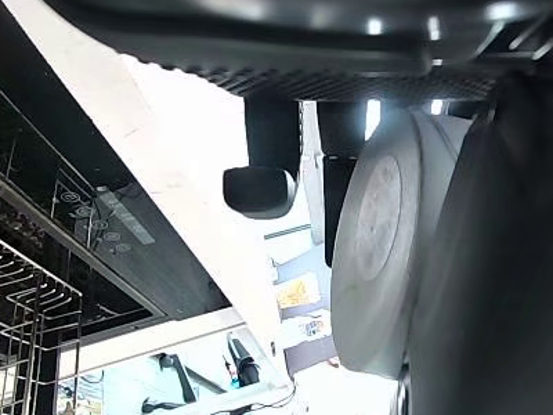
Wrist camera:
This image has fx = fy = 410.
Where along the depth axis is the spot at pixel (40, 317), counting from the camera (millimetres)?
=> 667 mm from the camera.
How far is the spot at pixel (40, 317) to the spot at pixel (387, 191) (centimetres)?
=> 69.0 cm
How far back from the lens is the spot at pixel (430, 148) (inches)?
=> Roughly 3.5 in.
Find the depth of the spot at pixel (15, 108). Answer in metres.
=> Somewhere near 0.318 m.
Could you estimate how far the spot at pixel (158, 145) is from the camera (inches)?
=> It's about 13.3 in away.
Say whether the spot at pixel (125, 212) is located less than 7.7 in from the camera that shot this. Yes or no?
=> No.
